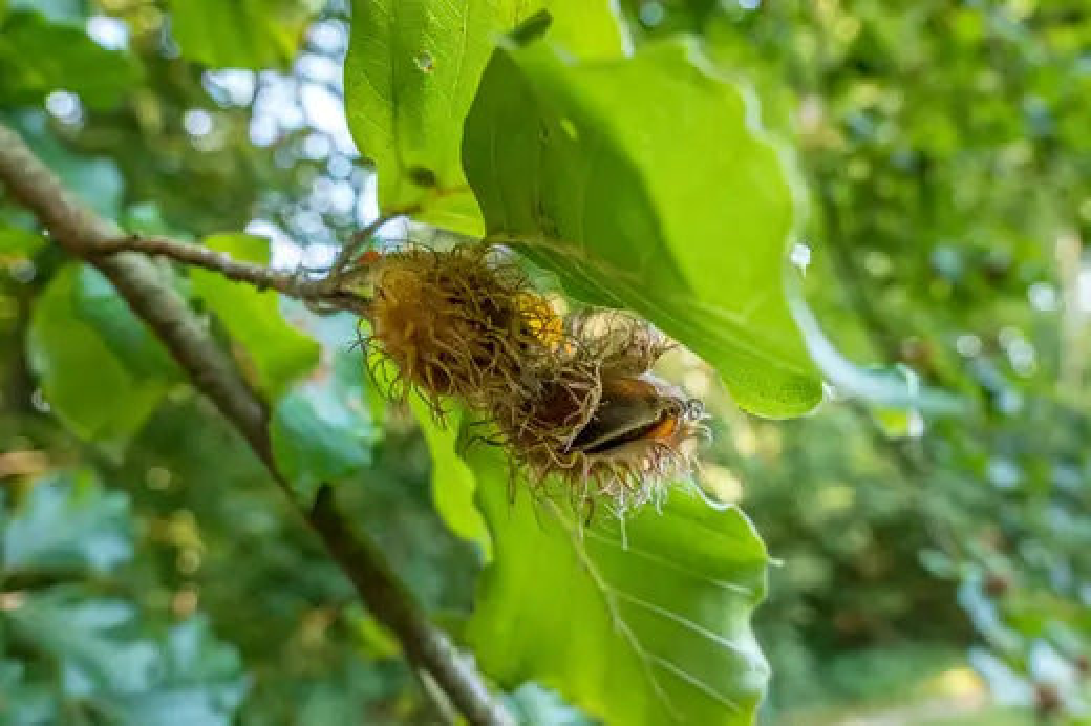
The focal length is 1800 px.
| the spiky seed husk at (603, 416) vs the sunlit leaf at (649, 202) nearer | sunlit leaf |
